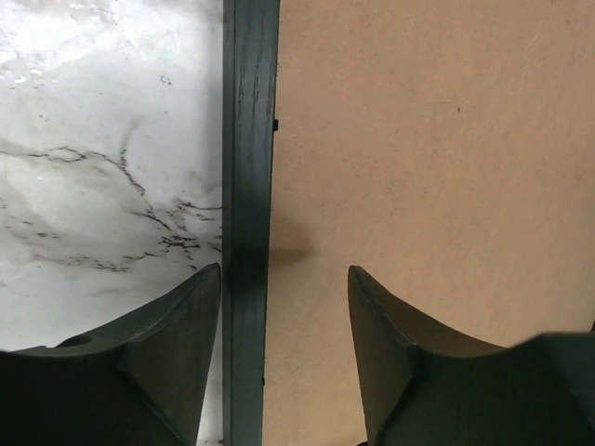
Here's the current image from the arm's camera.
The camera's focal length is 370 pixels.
### So how far away from us is the spot at pixel (x=507, y=58) in this picture?
[A] 177 millimetres [B] 120 millimetres [C] 261 millimetres [D] 384 millimetres
[A]

### How far is the spot at pixel (x=469, y=204) from where the picture was taken?
[A] 786 millimetres [B] 200 millimetres [C] 1558 millimetres [D] 396 millimetres
[B]

### As seen in the photo, which lies farther from the camera: the spot at pixel (x=159, y=373) or the spot at pixel (x=322, y=409)?
[A] the spot at pixel (x=322, y=409) [B] the spot at pixel (x=159, y=373)
[A]

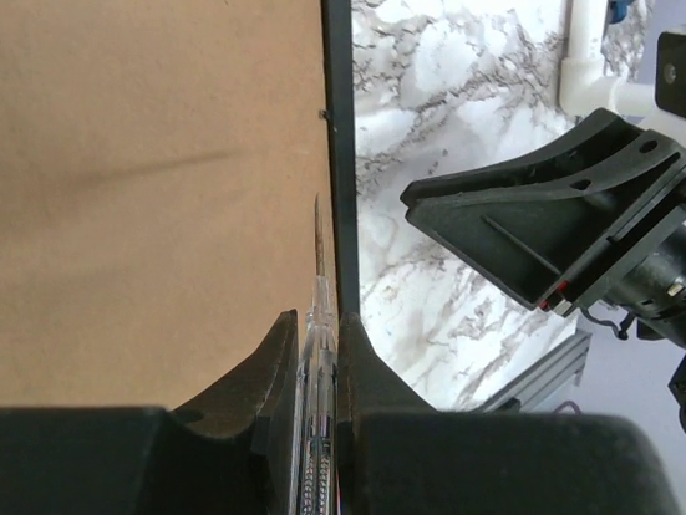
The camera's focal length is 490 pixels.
### So how far away from us is the spot at pixel (x=274, y=467) in this picture?
[A] 36 millimetres [B] 63 millimetres
[B]

### How far is the spot at pixel (x=437, y=399) from where the picture was taken?
[A] 296 millimetres [B] 446 millimetres [C] 1010 millimetres [D] 671 millimetres
[B]

### As seen in the photo, which lies farther from the camera: the spot at pixel (x=588, y=9) or the spot at pixel (x=619, y=409)?
[A] the spot at pixel (x=619, y=409) [B] the spot at pixel (x=588, y=9)
[A]

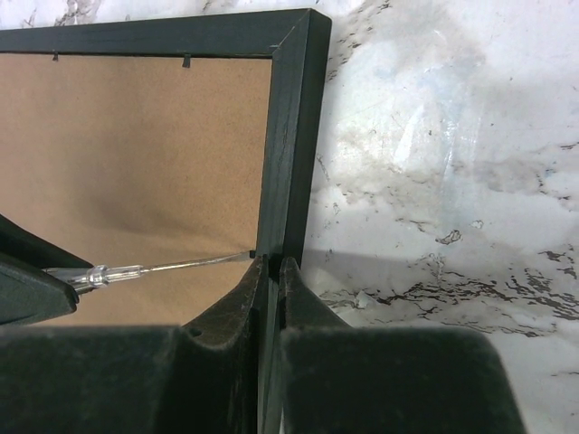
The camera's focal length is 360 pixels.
### So how far away from us is the spot at pixel (x=165, y=115) in this picture?
[A] 118 millimetres [B] 182 millimetres
[B]

### How far is the spot at pixel (x=341, y=106) from where the picture was taken?
[A] 91 millimetres [B] 135 millimetres [C] 300 millimetres [D] 202 millimetres
[B]

### As seen in the photo, which lies farther from the camera: the spot at pixel (x=61, y=177) or the spot at pixel (x=354, y=246)?
[A] the spot at pixel (x=61, y=177) [B] the spot at pixel (x=354, y=246)
[A]

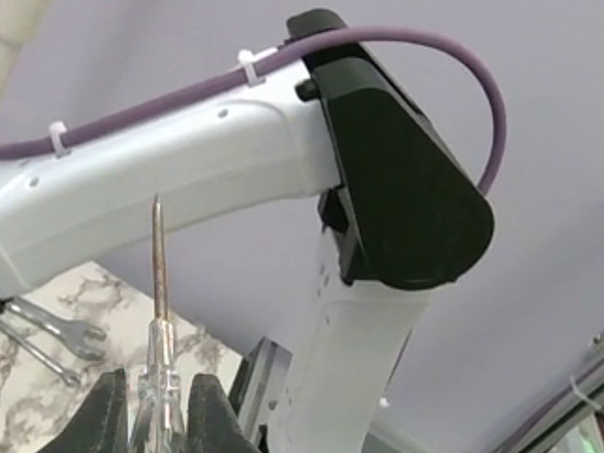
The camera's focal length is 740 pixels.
### So how far away from us is the spot at pixel (x=315, y=224) in this picture?
[A] 1859 millimetres [B] 798 millimetres [C] 2837 millimetres [D] 1218 millimetres
[B]

### How far is the spot at pixel (x=554, y=348) from where the picture was taken?
[A] 809 millimetres [B] 574 millimetres [C] 1139 millimetres
[A]

### As seen in the photo, which lies farther from the camera: the spot at pixel (x=367, y=301) or the spot at pixel (x=379, y=130)?
[A] the spot at pixel (x=367, y=301) [B] the spot at pixel (x=379, y=130)
[A]

